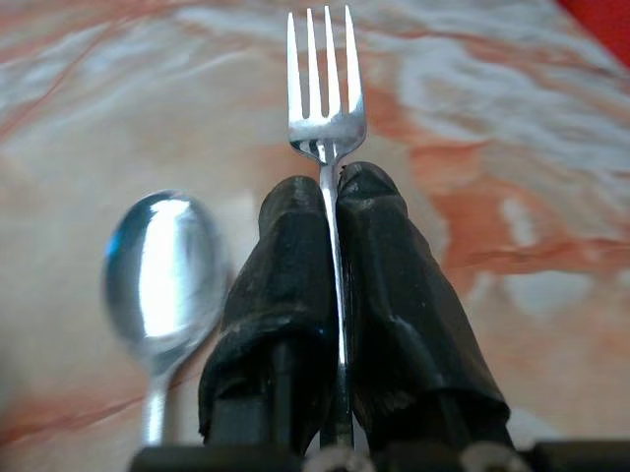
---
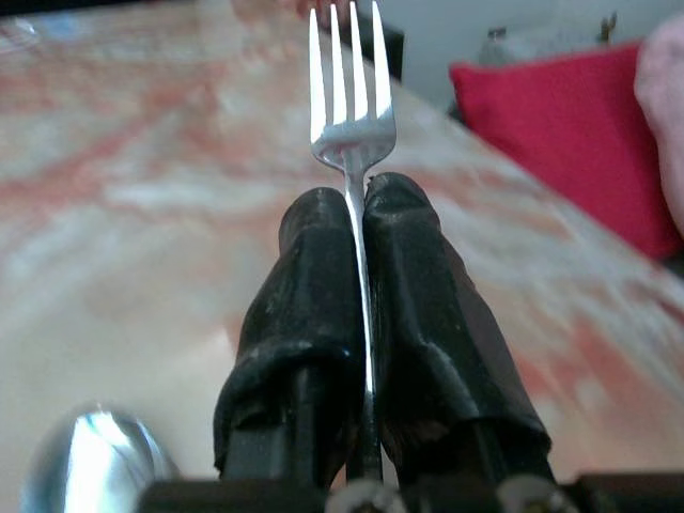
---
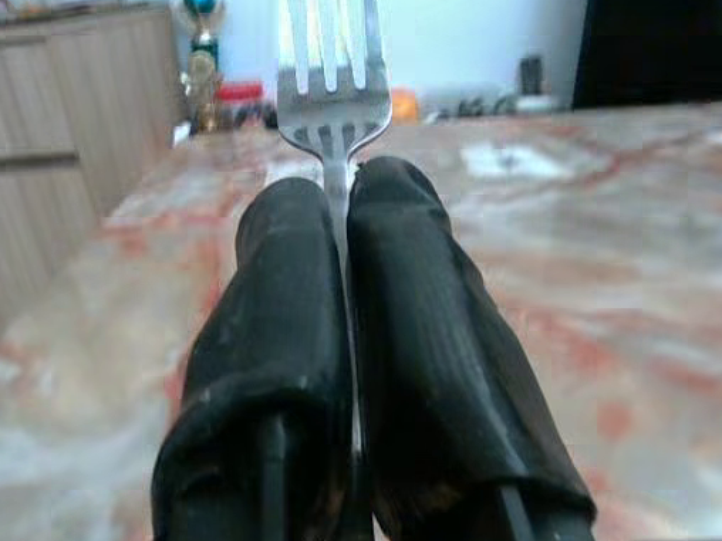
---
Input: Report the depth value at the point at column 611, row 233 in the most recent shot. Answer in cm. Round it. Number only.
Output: 44
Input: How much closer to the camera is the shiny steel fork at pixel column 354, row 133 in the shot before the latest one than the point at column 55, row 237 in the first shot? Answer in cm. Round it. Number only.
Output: 3
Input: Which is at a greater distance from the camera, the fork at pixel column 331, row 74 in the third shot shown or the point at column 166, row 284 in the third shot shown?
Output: point at column 166, row 284 in the third shot shown
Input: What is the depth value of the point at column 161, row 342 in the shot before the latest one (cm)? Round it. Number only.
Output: 17
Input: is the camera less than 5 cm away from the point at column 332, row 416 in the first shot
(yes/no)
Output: No.
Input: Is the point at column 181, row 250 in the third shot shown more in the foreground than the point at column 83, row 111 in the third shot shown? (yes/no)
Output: Yes.
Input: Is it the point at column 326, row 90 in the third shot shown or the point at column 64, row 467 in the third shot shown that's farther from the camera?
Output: point at column 64, row 467 in the third shot shown
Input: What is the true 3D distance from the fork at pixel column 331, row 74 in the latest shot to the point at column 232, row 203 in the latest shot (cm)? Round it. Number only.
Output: 44
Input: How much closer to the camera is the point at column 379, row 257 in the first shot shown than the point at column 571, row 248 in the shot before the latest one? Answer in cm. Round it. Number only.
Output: 15
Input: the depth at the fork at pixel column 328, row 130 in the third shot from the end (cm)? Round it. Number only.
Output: 12
